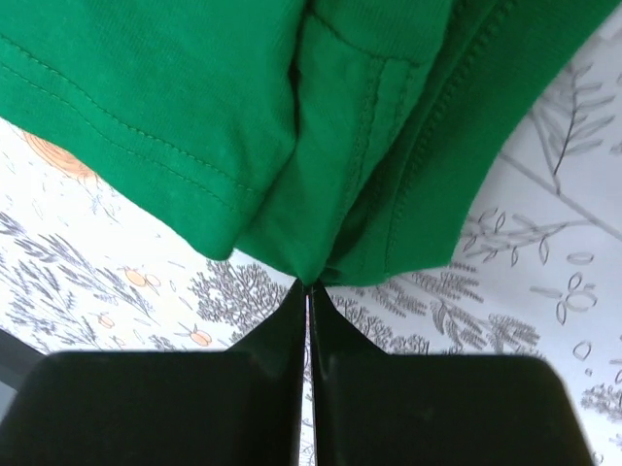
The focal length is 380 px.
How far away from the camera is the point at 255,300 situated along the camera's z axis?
172 mm

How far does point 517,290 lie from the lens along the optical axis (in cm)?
12.5

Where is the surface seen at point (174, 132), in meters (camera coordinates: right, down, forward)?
(-0.040, -0.031, 0.111)

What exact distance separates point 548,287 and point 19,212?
0.763 ft

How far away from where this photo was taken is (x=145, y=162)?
12.0 cm

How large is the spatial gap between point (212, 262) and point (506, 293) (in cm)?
11.5

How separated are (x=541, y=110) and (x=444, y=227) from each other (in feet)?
0.127

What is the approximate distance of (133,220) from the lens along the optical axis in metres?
0.164

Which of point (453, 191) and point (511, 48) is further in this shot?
point (453, 191)

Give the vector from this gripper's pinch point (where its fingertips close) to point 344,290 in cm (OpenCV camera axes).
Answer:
(1.4, 0.2, 0.1)

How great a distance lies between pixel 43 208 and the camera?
179 mm

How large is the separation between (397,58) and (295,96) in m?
0.026

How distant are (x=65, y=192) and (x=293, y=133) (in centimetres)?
12.4

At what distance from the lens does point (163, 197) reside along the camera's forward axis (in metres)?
0.124

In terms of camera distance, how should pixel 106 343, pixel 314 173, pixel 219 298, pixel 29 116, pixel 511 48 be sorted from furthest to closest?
pixel 106 343 > pixel 219 298 > pixel 29 116 > pixel 314 173 > pixel 511 48

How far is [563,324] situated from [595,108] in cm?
7.4

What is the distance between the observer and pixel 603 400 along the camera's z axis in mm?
143

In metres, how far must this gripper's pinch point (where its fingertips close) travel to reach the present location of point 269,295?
0.025

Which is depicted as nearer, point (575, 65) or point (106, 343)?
point (575, 65)

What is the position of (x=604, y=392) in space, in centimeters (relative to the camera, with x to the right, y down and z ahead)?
(10.9, 5.8, 14.1)

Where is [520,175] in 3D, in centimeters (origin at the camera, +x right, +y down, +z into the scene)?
(5.6, -1.7, 10.2)

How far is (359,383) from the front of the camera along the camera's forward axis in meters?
0.032

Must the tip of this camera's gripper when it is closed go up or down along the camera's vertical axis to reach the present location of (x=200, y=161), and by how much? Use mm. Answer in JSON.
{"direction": "up", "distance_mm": 41}

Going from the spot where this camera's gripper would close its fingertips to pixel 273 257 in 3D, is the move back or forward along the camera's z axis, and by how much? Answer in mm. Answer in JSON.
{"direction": "back", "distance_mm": 19}

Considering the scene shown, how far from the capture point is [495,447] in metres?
0.029

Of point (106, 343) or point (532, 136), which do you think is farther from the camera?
point (106, 343)

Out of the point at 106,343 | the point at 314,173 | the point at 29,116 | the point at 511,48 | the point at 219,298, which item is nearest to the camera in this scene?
the point at 511,48
